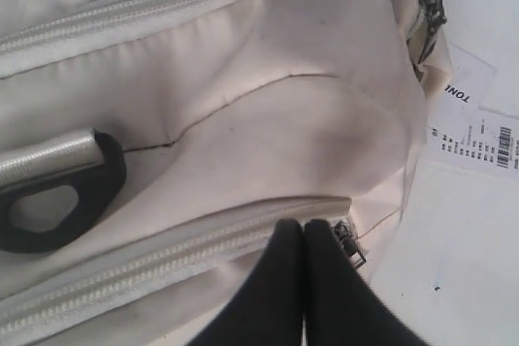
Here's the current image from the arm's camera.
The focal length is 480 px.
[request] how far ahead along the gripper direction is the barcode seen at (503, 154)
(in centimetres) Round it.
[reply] approximately 22cm
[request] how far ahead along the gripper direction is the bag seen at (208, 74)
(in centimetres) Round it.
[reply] approximately 4cm
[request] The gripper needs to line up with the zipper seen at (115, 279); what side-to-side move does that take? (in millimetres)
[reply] 47mm to the left
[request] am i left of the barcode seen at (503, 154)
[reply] yes
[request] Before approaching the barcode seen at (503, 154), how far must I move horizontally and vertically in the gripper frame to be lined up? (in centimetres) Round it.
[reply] 15cm to the right, 7cm down
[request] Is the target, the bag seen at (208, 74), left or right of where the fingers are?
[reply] left
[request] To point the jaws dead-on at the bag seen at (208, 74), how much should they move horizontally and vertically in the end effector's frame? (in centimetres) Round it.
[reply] 3cm to the left, 4cm up
